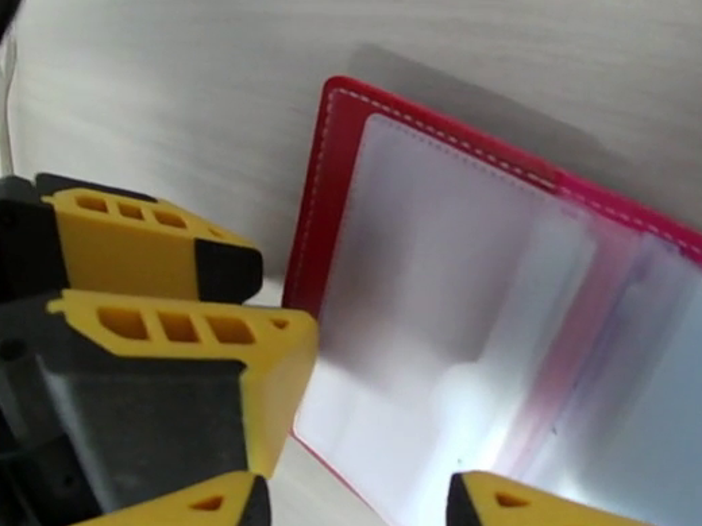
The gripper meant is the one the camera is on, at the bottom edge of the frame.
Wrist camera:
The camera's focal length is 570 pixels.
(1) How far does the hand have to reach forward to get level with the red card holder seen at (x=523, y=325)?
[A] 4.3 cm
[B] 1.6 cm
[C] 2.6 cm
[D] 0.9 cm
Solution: C
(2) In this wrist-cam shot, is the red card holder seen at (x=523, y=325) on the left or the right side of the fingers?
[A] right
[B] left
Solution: A
